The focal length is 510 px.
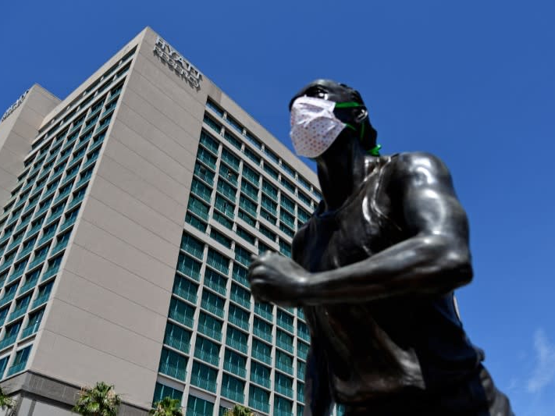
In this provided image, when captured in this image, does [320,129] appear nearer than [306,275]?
No

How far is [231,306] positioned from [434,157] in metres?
54.6

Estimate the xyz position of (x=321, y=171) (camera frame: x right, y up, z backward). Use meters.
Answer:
(0.18, 0.15, -2.07)

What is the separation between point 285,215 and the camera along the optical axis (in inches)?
2778

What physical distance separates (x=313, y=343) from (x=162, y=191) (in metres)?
50.2

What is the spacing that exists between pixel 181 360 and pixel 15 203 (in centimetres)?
2819

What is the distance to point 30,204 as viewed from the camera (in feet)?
181

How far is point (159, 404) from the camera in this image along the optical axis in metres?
32.7

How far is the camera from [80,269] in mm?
40476

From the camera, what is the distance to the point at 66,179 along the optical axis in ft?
169

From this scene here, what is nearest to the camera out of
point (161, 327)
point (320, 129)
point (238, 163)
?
point (320, 129)

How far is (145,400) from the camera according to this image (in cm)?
4012

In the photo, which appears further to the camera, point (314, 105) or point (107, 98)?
point (107, 98)

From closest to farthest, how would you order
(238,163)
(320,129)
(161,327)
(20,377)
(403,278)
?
(403,278) < (320,129) < (20,377) < (161,327) < (238,163)

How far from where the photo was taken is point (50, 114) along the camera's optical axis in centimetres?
6620

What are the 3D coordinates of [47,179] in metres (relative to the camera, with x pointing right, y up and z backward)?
(-25.28, 3.17, -55.72)

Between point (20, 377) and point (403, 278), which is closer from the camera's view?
point (403, 278)

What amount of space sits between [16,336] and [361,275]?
44.3m

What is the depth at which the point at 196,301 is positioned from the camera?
50489mm

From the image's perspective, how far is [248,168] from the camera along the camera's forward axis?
67322 millimetres

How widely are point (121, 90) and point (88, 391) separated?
32.5 m

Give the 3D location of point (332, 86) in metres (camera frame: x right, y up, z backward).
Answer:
(0.23, 0.50, -2.09)

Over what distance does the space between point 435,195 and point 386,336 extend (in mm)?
484
